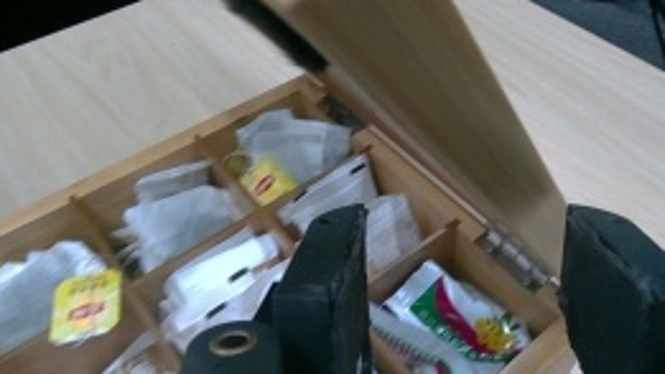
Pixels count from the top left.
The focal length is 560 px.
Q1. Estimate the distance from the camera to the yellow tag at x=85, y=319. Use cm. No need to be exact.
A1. 24 centimetres

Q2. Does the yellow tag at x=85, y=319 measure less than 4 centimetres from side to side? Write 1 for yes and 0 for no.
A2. 1

